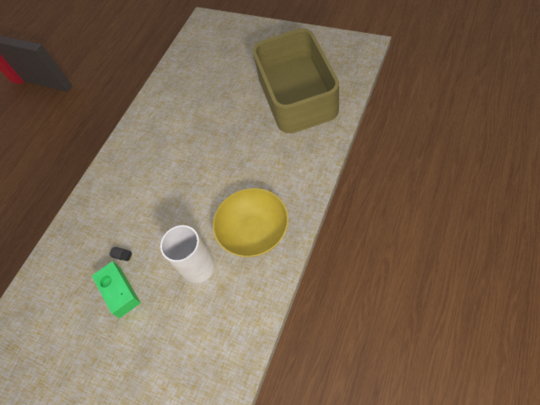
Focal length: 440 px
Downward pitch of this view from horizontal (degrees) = 60
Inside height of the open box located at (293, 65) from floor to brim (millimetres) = 89
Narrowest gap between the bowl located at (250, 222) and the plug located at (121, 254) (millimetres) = 200
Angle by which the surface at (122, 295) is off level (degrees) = 1
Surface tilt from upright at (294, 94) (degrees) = 90
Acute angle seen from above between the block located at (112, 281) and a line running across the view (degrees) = 54
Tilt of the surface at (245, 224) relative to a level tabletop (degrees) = 0
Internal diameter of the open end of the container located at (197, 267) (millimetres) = 71
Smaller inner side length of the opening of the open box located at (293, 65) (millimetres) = 147
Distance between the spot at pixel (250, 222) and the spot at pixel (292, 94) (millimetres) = 379
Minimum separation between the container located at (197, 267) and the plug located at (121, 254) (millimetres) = 123
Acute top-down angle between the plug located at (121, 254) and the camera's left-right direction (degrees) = 18
